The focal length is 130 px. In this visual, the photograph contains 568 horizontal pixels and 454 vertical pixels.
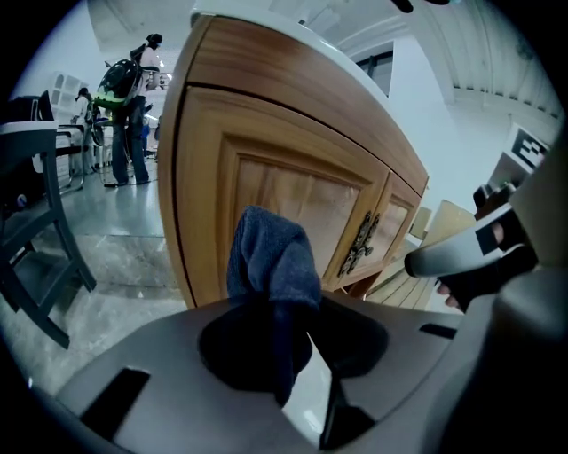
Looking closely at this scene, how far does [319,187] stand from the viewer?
0.151 metres

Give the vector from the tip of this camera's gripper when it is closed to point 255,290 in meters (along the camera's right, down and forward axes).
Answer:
(-0.028, -0.012, -0.029)

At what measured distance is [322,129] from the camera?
4.38 inches

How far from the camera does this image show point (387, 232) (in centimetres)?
29.9

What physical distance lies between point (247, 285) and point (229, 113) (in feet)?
0.416

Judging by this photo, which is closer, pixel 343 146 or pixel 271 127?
pixel 271 127

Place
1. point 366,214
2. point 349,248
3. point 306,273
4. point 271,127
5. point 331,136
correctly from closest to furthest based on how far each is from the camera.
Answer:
point 306,273 < point 271,127 < point 331,136 < point 366,214 < point 349,248

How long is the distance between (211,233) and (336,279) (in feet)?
0.831

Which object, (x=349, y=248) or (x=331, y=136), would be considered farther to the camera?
(x=349, y=248)

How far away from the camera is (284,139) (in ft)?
0.343

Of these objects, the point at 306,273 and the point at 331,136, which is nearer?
the point at 306,273

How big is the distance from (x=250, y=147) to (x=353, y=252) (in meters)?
0.233

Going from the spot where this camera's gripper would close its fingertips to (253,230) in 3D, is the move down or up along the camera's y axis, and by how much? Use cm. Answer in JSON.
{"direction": "up", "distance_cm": 5.1}

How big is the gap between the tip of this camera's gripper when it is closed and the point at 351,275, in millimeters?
251

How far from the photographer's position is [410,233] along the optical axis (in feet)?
5.405

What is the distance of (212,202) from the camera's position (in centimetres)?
10.7

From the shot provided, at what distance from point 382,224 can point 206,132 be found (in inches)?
13.47

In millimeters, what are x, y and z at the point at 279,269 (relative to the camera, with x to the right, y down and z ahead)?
(-4, 24, 74)

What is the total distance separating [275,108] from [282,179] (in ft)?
0.211

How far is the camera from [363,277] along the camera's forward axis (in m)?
0.352

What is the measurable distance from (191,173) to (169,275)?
2.209 feet

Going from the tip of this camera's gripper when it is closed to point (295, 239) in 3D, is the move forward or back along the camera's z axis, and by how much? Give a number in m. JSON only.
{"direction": "back", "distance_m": 0.021}

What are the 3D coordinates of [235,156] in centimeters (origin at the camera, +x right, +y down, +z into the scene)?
(-4.1, -5.8, 9.9)

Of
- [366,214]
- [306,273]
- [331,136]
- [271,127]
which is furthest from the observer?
[366,214]

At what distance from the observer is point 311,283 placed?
7.0 centimetres

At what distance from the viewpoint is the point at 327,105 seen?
100 millimetres

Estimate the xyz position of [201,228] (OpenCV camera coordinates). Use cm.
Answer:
(-7.7, 0.2, 11.2)
